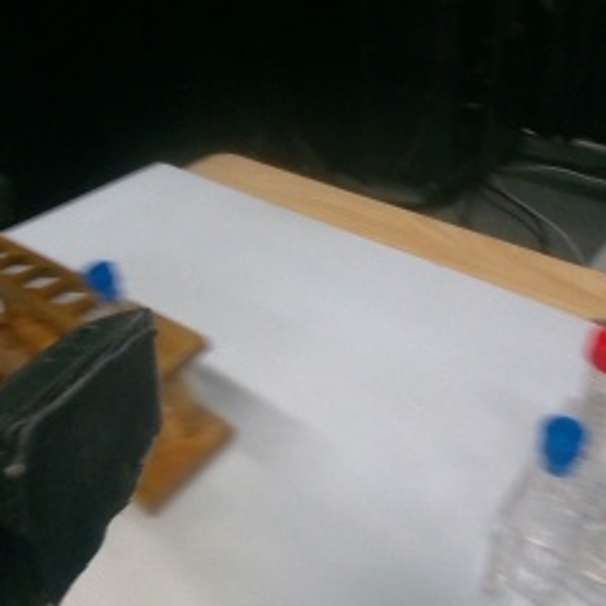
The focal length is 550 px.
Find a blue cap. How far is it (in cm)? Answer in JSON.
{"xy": [561, 430], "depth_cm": 20.0}
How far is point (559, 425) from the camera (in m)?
0.202
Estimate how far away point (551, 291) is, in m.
0.483
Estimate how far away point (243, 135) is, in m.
1.624
